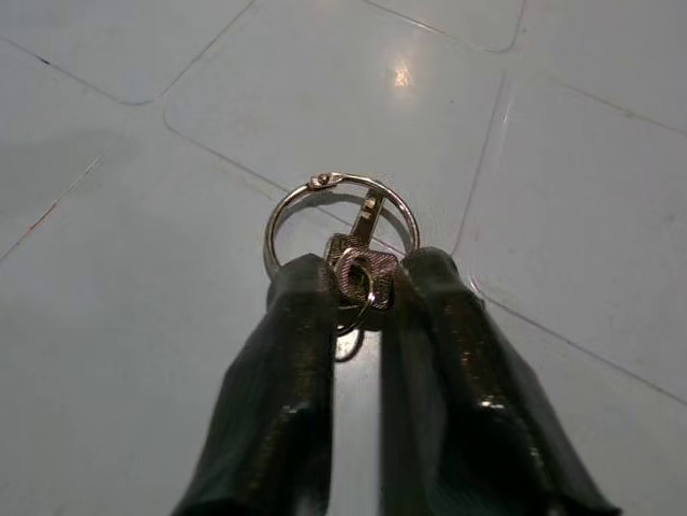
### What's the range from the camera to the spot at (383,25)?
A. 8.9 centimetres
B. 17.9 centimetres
B.

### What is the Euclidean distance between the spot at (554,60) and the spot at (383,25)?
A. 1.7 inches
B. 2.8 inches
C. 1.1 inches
B.

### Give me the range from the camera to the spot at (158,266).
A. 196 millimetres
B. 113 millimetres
B.

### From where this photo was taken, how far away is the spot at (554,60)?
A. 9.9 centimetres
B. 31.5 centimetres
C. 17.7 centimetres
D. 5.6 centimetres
C.

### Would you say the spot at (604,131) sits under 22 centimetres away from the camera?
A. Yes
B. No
A.

